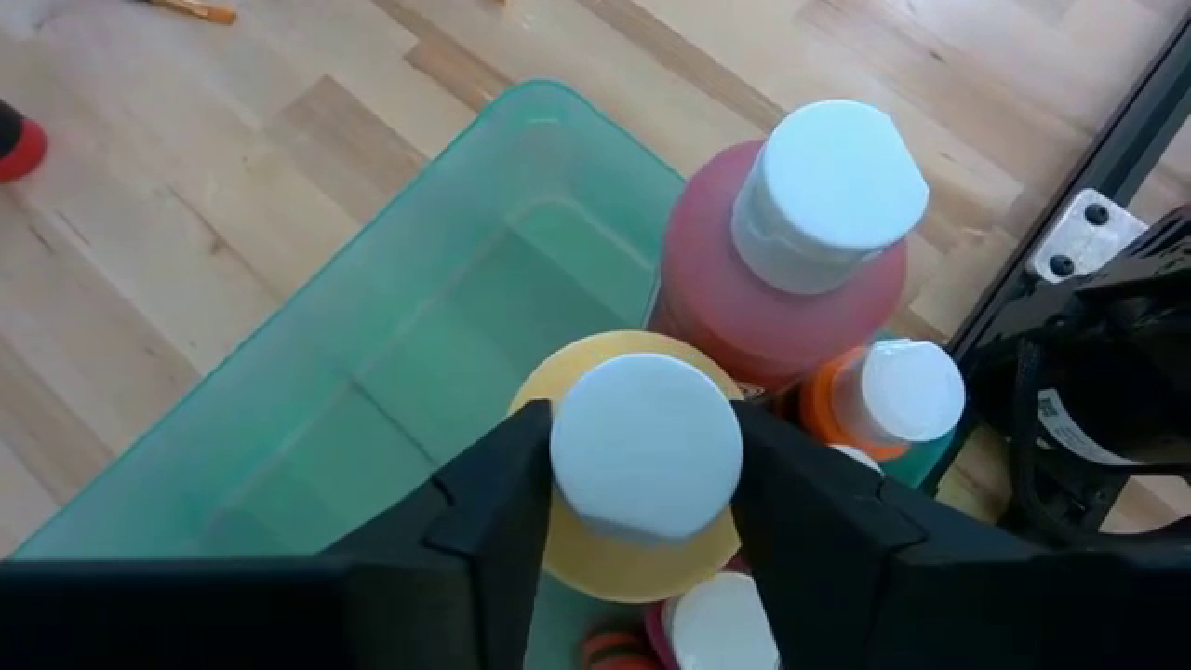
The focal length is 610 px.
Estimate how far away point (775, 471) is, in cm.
8.4
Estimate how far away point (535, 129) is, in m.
0.272
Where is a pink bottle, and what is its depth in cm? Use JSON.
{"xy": [801, 207], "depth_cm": 9.2}
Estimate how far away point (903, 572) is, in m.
0.057
